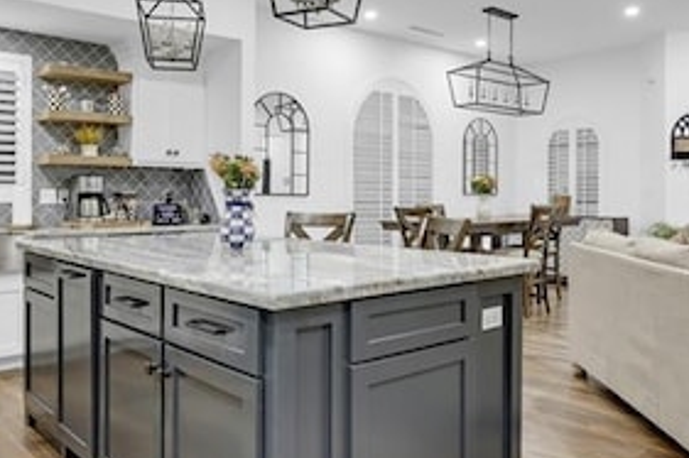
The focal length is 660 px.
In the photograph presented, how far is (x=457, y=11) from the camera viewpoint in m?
6.74

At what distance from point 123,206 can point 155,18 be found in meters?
2.46

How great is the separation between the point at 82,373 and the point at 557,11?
5925 millimetres

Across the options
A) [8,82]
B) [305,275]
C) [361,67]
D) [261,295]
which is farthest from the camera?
[361,67]

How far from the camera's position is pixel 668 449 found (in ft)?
10.6

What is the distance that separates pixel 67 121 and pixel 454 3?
150 inches

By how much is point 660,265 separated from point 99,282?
8.54 ft

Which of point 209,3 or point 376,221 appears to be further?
point 376,221

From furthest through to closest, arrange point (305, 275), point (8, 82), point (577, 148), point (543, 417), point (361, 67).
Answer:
point (577, 148)
point (361, 67)
point (8, 82)
point (543, 417)
point (305, 275)

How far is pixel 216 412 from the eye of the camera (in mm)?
2018

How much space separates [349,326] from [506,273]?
715 mm

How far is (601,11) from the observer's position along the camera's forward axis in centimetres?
675

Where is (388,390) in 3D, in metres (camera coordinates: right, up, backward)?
(0.14, -0.49, -2.07)

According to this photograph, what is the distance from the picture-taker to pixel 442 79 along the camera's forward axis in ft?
28.1

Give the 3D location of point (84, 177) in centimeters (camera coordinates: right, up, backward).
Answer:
(-205, 42, -520)

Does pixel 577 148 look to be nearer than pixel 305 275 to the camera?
No

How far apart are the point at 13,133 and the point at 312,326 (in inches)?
161

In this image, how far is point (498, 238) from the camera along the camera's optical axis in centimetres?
732

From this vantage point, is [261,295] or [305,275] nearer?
[261,295]

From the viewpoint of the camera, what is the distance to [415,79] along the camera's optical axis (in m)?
8.18

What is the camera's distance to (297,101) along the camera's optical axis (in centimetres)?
693

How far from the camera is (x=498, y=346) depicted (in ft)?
8.08

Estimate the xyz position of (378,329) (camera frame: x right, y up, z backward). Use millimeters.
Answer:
(104, -301, -2031)
